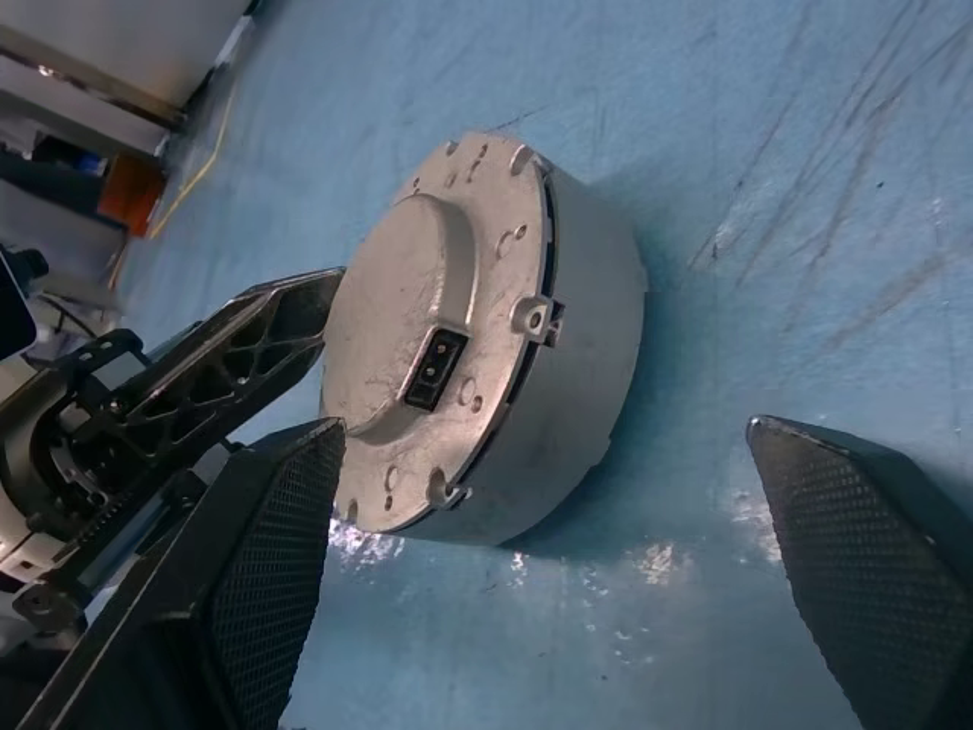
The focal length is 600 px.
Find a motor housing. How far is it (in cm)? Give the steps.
Position in the image: (592, 356)
Endpoints: (455, 542), (510, 137)
Size in pixels = sqrt((510 - 455)^2 + (542 - 137)^2) = 409 px
True size ≈ 8.7 cm
Distance = focal length * true size / size in pixels = 600 * 8.7 / 409 = 12.8 cm
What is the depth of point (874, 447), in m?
0.081
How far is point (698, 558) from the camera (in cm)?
11.7
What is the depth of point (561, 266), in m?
0.110
